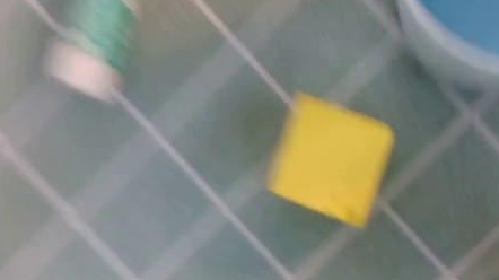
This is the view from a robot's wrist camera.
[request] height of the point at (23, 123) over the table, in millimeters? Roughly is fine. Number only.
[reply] 0
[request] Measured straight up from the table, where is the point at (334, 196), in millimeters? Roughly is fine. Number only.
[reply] 36
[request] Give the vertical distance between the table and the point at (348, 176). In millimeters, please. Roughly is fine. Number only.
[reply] 36
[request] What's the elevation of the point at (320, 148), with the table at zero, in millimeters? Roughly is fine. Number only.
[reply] 37
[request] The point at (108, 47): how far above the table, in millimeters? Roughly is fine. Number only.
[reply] 18
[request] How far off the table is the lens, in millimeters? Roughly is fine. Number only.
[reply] 286
